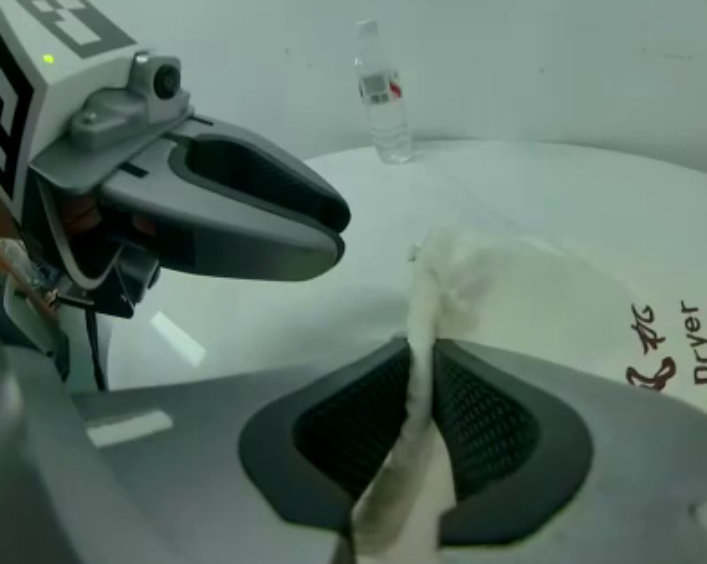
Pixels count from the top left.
[request] Measure how far the spot at pixel x=377, y=242 and the spot at pixel x=289, y=217 are from each other.
a) 29.6 cm b) 14.9 cm c) 21.0 cm d) 10.6 cm
[reply] c
[request] Camera-wise, the spot at pixel x=668, y=258 or the spot at pixel x=289, y=217, which is closer?
a) the spot at pixel x=289, y=217 b) the spot at pixel x=668, y=258
[reply] a
[request] camera to the spot at pixel x=377, y=242 distance pls
a) 31.4 cm b) 16.7 cm
[reply] a
[request] checking depth order, the spot at pixel x=318, y=26 or the spot at pixel x=372, y=325 nearer the camera?
a) the spot at pixel x=318, y=26 b) the spot at pixel x=372, y=325
[reply] b
[request] Estimate how far from the lens the spot at pixel x=460, y=190 is.
a) 50.3 cm b) 32.4 cm
[reply] b
[request] From the camera, how far is the spot at pixel x=379, y=148?
a) 41.1 cm b) 23.0 cm
[reply] a
